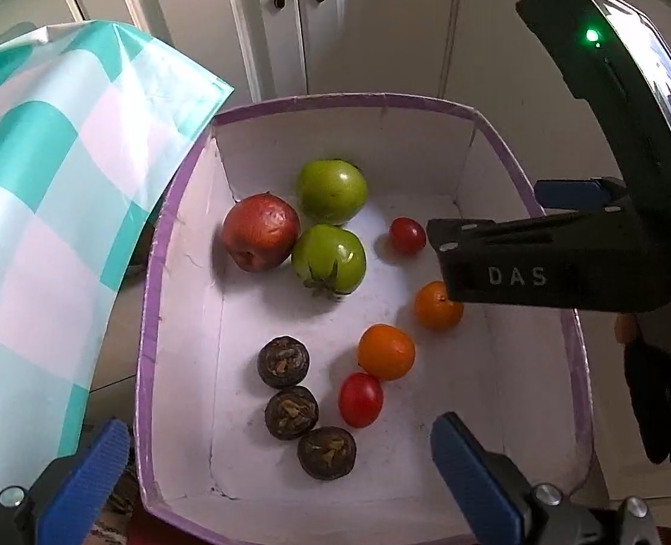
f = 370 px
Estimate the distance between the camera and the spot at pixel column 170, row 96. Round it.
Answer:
Roughly 0.20 metres
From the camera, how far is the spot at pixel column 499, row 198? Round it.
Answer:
Roughly 0.28 metres
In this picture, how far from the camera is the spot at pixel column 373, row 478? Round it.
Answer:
Roughly 0.23 metres
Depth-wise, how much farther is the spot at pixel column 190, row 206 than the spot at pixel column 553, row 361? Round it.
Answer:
Roughly 0.05 metres
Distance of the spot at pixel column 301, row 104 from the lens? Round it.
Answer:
Roughly 0.29 metres
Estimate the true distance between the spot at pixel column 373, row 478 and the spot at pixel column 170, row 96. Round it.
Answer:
Roughly 0.30 metres
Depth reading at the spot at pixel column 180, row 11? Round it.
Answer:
Roughly 0.37 metres
